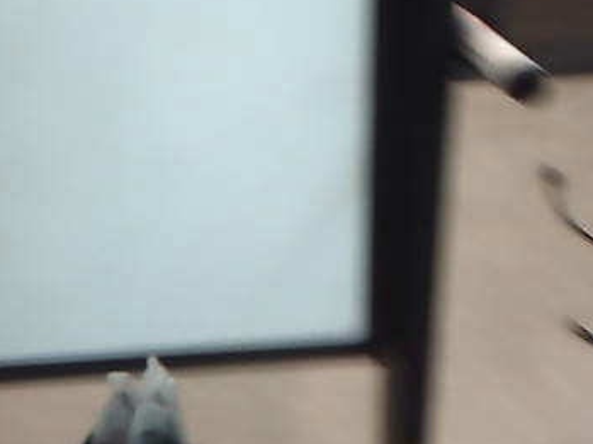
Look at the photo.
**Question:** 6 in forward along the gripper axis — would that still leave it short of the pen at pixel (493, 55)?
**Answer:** yes

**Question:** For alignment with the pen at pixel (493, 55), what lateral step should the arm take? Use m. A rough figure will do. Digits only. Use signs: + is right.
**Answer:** 0.12

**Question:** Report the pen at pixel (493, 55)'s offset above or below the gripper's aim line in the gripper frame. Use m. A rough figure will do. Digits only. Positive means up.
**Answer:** -0.06

